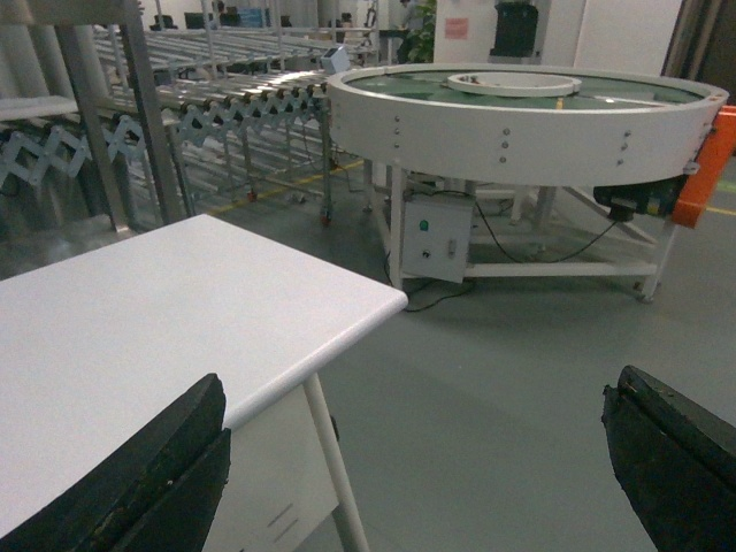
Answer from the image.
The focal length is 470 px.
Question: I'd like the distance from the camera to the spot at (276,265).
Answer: 28.0 in

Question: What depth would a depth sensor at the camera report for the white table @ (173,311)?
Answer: 24.1 in

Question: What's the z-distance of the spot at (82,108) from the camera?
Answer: 49.8 in

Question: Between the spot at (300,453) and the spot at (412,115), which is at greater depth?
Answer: The spot at (412,115)

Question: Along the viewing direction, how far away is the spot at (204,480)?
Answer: 3.5 in

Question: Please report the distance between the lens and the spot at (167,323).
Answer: 23.2 in

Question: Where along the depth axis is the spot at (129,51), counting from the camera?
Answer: 39.5 in

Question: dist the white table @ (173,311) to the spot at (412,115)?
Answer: 47.3 in

